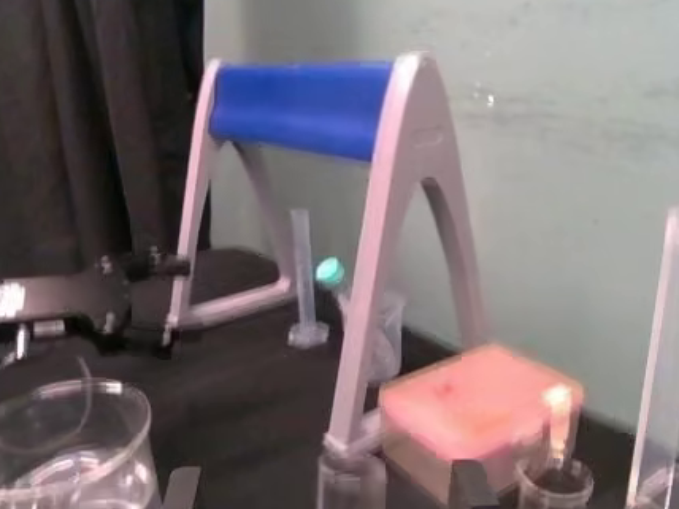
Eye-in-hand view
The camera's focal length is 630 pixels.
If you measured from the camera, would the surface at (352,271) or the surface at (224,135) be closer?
the surface at (224,135)
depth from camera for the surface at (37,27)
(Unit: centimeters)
~104.2 cm
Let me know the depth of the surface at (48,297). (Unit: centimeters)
~44.1 cm
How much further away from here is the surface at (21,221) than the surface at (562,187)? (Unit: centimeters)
~36.4 cm
